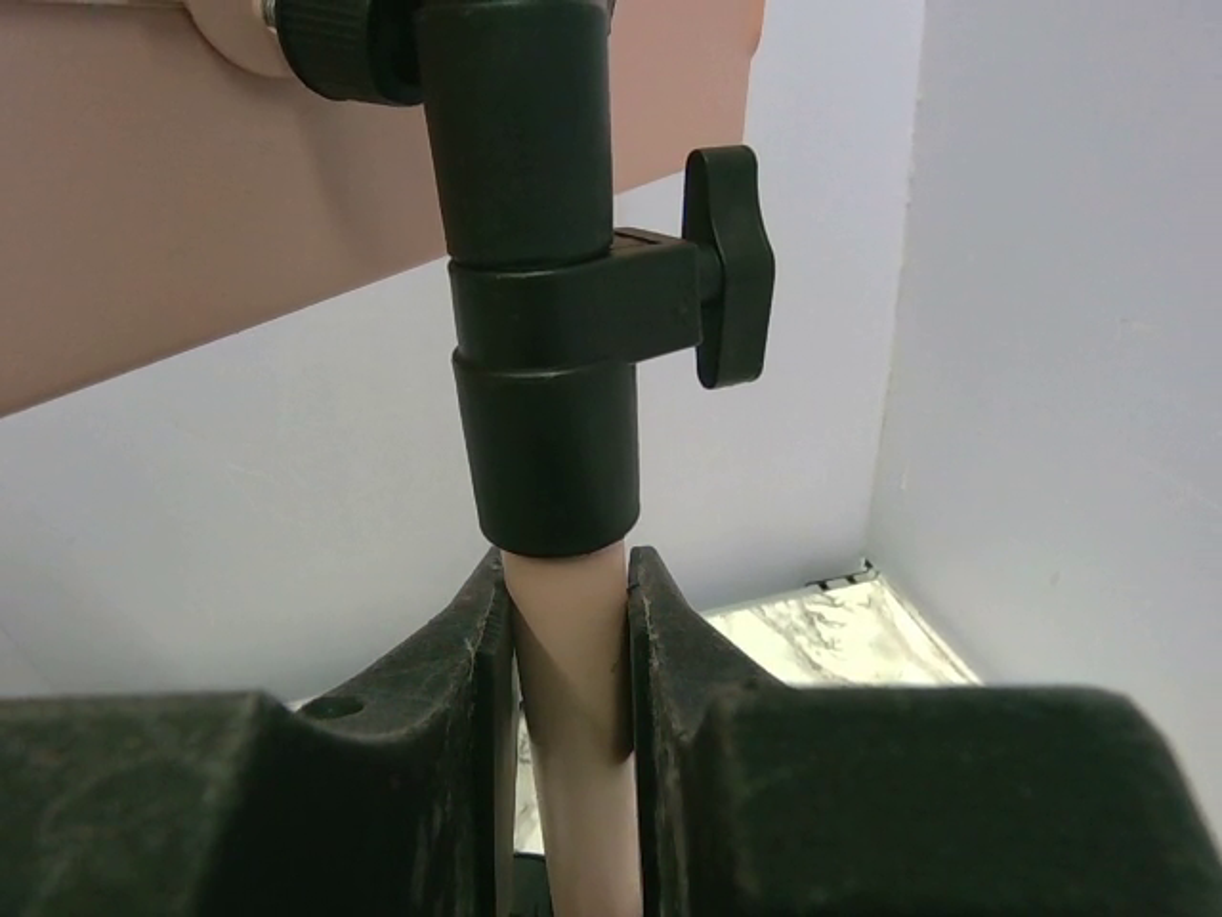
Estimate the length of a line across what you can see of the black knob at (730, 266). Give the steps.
Real size ≈ 3.5 cm
Opposite edges: (717, 147), (743, 381)
Apparent size = √((743 − 717)² + (381 − 147)²) = 235 px
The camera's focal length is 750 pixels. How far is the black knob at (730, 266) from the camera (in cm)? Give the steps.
Distance = focal length × real size ÷ apparent size = 750 × 3.5 ÷ 235 = 11.2 cm
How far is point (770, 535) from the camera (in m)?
0.722
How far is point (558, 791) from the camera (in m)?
0.121
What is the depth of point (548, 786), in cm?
12.1
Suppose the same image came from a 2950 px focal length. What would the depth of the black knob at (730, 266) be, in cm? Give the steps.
Distance = focal length × real size ÷ apparent size = 2950 × 3.5 ÷ 235 = 43.9 cm
